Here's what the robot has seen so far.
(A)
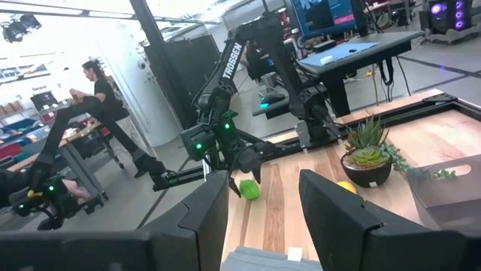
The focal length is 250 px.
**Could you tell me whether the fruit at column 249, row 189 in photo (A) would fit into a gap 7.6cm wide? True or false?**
True

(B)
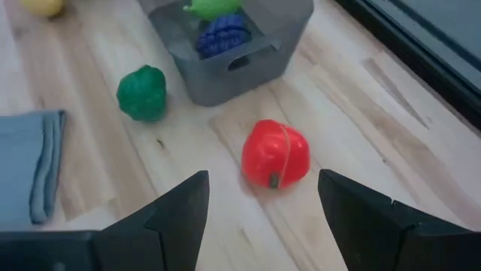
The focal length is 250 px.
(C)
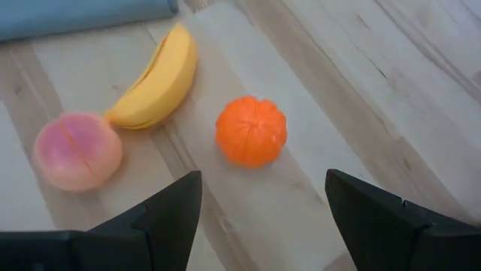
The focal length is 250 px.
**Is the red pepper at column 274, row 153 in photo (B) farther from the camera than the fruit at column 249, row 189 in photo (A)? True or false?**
False

